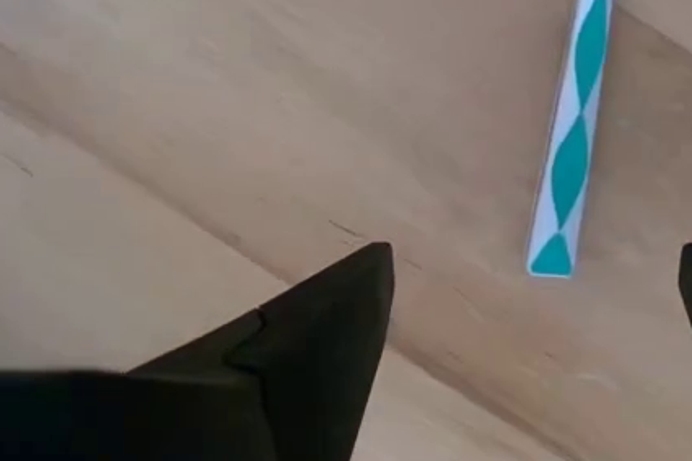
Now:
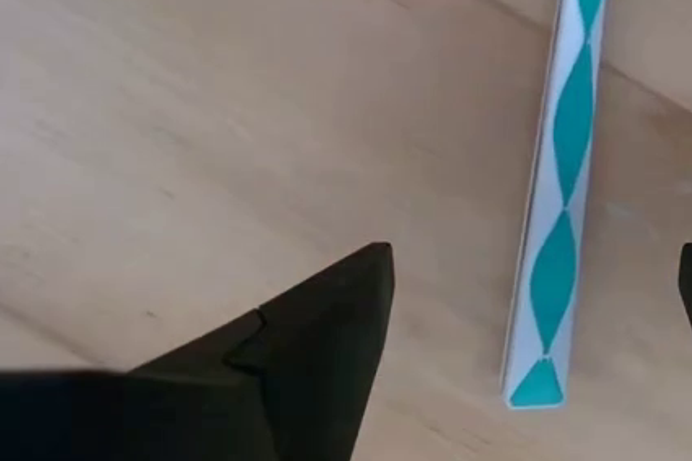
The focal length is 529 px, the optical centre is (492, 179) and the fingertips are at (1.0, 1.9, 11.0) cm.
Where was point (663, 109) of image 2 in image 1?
[663, 45]
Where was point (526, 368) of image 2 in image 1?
[543, 243]
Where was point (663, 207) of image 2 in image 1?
[659, 121]
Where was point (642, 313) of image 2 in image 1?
[640, 215]
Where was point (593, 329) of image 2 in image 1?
[599, 223]
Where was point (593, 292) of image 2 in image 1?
[601, 191]
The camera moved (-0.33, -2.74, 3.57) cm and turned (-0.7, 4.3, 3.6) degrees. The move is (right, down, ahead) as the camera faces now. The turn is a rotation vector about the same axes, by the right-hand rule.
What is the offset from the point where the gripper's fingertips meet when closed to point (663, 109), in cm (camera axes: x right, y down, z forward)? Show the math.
Same point in image 1: (663, 45)
Lens distortion: small
Without the rotation = (663, 45) rotated by (0.7, -4.3, -3.6) degrees = (612, 32)
Parallax in y = 32 − 109 = -77 px
Pixels from centre = 32 − 179 = -147 px
Depth = (focal length × move down − pixels from centre × move ahead) ÷ parallax = (529 × (-2.74) − (-147) × 3.57) ÷ (-77) = (-1449.46 − (-524.79)) ÷ (-77) = -924.67 ÷ (-77) = 12.0 cm
Right of the camera = (x − centre x) × depth ÷ focal length = (663 − 492) × 12.0 ÷ 529 = 3.9 cm
Down from the camera = (y − centre y) × depth ÷ focal length = (109 − 179) × 12.0 ÷ 529 = -1.6 cm
From the fingertips = (right, down, depth) − fingertips = (3.9, -1.6, 12.0) − (1.0, 1.9, 11.0) = (2.9, -3.5, 1.0) cm
If I closed now, would that point be between the fingertips? no
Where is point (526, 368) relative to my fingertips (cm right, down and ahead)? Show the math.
Same point in image 1: (543, 243)
Lens distortion: small
Without the rotation = (543, 243) rotated by (0.7, -4.3, -3.6) degrees = (507, 234)
Parallax in y = 234 − 368 = -134 px
Pixels from centre = 234 − 179 = 55 px
Depth = (focal length × move down − pixels from centre × move ahead) ÷ parallax = (529 × (-2.74) − 55 × 3.57) ÷ (-134) = (-1449.46 − 196.35) ÷ (-134) = -1645.81 ÷ (-134) = 12.3 cm
Right of the camera = (x − centre x) × depth ÷ focal length = (526 − 492) × 12.3 ÷ 529 = 0.8 cm
Down from the camera = (y − centre y) × depth ÷ focal length = (368 − 179) × 12.3 ÷ 529 = 4.4 cm
From the fingertips = (right, down, depth) − fingertips = (0.8, 4.4, 12.3) − (1.0, 1.9, 11.0) = (-0.2, 2.5, 1.3) cm
If I closed now, would that point be between the fingertips? no
